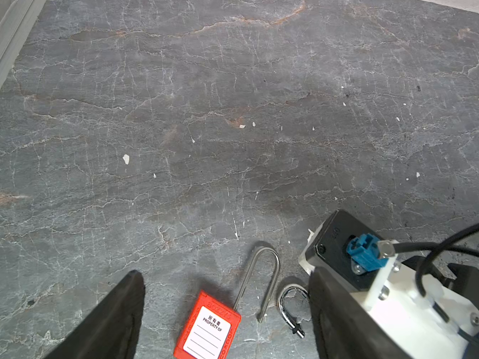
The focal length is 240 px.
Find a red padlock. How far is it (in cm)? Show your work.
Location: (207, 330)
Endpoints: (185, 325), (230, 345)
Apparent size = √((230 − 185)² + (345 − 325)²) = 49 px
Actual size ≈ 3.9 cm
Distance from the camera = focal length × actual size ÷ apparent size = 240 × 3.9 ÷ 49 = 19.1 cm
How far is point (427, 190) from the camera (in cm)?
28.0
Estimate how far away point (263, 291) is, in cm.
22.3
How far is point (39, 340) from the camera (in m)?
0.192
